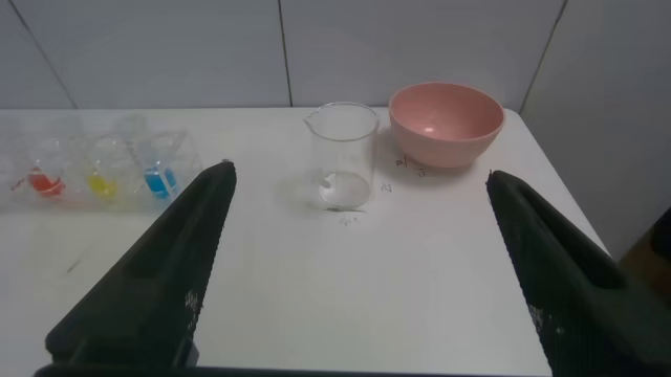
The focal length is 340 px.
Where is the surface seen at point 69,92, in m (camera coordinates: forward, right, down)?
(0.601, -0.470, -0.178)

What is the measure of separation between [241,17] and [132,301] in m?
0.52

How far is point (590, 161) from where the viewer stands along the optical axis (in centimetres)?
65.7

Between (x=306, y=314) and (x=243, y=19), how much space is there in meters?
0.43

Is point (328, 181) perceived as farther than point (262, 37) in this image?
No

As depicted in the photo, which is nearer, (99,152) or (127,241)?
(127,241)

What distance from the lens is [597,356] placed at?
70 mm

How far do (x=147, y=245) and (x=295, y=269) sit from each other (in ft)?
0.94

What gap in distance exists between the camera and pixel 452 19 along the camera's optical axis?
0.49 meters

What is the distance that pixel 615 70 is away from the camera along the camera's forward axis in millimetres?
528

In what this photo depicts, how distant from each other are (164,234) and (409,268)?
0.30 m

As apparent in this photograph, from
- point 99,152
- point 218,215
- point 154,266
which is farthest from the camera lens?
point 99,152

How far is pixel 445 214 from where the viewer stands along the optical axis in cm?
40.9

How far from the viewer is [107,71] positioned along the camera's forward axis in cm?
56.9

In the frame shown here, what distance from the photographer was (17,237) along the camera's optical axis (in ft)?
1.32

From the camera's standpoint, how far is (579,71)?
1.747 ft

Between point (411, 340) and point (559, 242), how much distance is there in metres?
0.24

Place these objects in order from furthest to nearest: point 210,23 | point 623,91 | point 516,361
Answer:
point 623,91 → point 210,23 → point 516,361

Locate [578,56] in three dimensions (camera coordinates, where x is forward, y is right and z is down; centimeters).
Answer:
(51.5, 37.5, -20.9)

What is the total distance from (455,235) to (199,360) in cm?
28.8

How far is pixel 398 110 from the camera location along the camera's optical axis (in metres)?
0.48

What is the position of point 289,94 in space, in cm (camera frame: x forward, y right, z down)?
(58.7, -7.4, -16.8)

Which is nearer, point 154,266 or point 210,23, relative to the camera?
point 154,266
